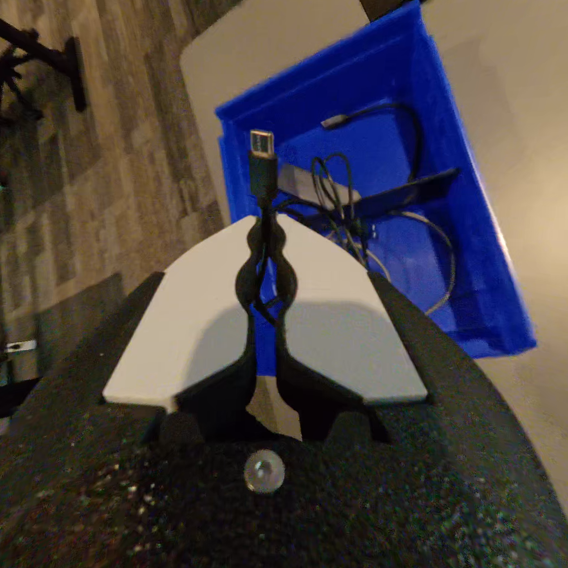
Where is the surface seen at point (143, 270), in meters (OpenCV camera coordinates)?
(-0.704, -0.078, 1.601)

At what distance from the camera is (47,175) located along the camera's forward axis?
1.992 meters

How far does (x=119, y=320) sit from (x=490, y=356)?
29.3 centimetres

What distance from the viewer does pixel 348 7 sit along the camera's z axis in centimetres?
38.0

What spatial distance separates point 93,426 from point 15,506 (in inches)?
0.53

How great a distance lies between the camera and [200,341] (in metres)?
0.077

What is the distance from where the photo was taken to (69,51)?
1.918 metres

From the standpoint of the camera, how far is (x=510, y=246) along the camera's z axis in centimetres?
31.8

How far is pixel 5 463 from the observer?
0.055m

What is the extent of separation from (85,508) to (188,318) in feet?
0.134

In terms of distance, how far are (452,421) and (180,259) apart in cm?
7.9

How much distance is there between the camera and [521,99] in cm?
31.2

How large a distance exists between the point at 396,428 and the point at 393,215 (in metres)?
0.327

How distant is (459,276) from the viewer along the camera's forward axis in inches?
13.14

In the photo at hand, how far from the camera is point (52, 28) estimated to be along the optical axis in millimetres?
2038

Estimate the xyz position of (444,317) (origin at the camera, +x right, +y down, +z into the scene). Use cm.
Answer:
(15.7, 3.0, 34.0)

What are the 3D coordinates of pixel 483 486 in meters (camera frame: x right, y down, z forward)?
(0.031, 0.031, 0.058)

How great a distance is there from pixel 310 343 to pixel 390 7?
457mm
